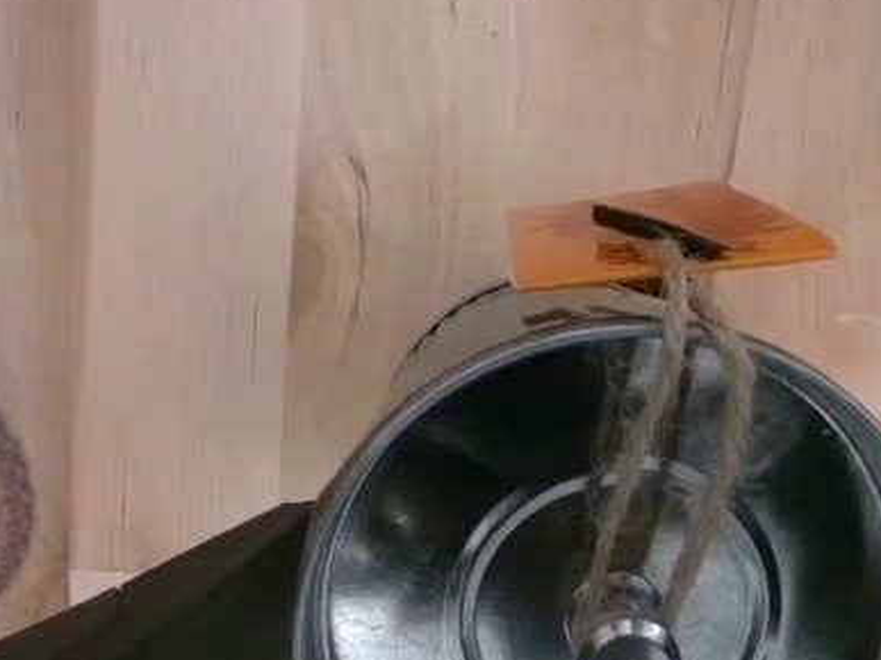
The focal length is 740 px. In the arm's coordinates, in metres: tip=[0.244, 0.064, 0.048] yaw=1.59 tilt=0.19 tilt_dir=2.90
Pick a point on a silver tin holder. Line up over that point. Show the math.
Silver tin holder: at (622, 595)
Going straight down, the gripper lands at: (599, 524)
Gap right in the image ≈ 0.000 m
Gap up in the image ≈ -0.001 m
Image right, in the arm's axes = (cos(yaw), sin(yaw)) = (cos(1.59), sin(1.59)) = (-0.019, 1.000)
Image up, in the arm's axes = (-sin(yaw), cos(yaw)) = (-1.000, -0.019)
Move = gap right * image right + gap up * image up = 0.000 * (-0.019, 1.000) + (-0.001) * (-1.000, -0.019) = (0.001, 0.000) m
New position = tip + move = (0.244, 0.064) + (0.001, 0.000) = (0.245, 0.064) m
Distance to move = sqrt(0.001^2 + 0.000^2) = 0.001 m
Lined up already (within 0.02 m)? 0.001 < 0.02, so yes
